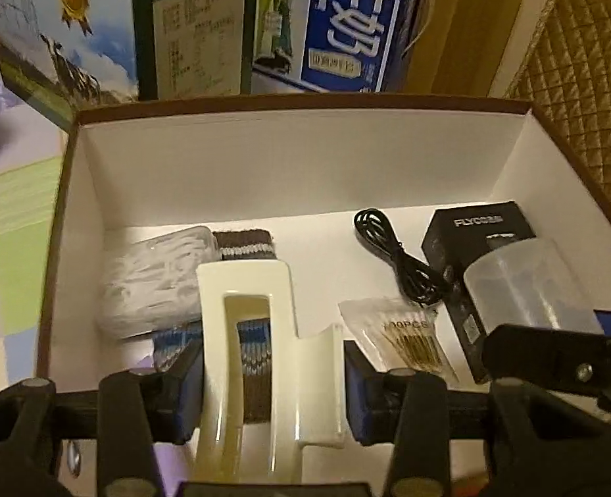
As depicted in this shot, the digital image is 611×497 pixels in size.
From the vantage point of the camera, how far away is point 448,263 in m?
0.346

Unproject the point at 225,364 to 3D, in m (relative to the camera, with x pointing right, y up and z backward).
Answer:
(-0.022, -0.032, -0.133)

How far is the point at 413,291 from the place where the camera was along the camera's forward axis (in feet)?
1.120

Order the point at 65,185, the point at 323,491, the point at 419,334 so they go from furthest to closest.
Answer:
1. the point at 419,334
2. the point at 65,185
3. the point at 323,491

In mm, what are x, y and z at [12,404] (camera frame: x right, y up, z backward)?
(-60, -33, -85)

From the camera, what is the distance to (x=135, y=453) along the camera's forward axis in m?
0.069

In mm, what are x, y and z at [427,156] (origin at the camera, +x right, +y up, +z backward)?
(95, 71, -369)

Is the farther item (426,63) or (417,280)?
(426,63)

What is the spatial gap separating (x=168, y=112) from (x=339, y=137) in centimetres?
11.9

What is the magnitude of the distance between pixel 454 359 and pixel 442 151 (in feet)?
0.517

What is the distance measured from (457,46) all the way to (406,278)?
0.596 metres

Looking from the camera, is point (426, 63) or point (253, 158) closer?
point (253, 158)

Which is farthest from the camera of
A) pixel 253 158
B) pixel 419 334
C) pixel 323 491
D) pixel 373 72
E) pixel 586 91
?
pixel 586 91

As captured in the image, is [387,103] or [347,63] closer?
[387,103]

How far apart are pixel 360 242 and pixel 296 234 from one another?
50 millimetres

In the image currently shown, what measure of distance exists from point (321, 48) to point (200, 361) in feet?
1.330

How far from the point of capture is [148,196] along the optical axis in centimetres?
34.0

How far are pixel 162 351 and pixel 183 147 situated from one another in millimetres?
134

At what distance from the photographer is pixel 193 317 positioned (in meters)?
0.297

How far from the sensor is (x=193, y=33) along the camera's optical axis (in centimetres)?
32.4

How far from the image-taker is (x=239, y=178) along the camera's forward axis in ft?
1.137

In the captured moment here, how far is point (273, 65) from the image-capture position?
507mm

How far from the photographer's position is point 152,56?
30.4cm
